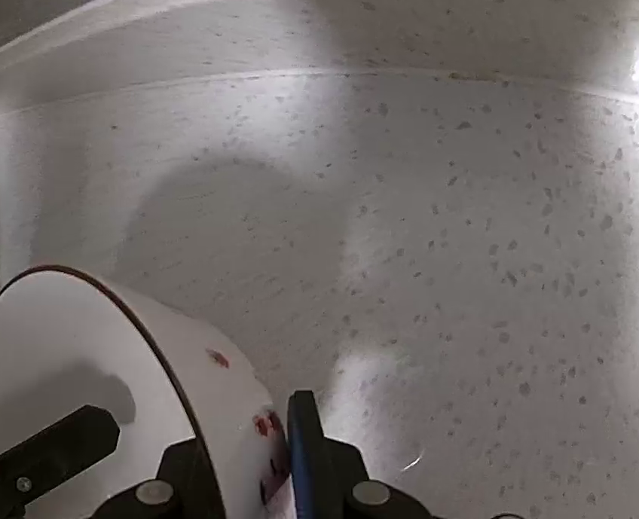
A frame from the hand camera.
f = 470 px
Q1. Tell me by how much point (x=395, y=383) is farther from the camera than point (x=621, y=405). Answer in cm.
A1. about 3.4 cm

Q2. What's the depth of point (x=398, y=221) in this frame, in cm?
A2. about 15.4 cm

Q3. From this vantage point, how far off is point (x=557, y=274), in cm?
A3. about 12.9 cm

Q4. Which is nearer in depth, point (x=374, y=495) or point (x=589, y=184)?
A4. point (x=374, y=495)

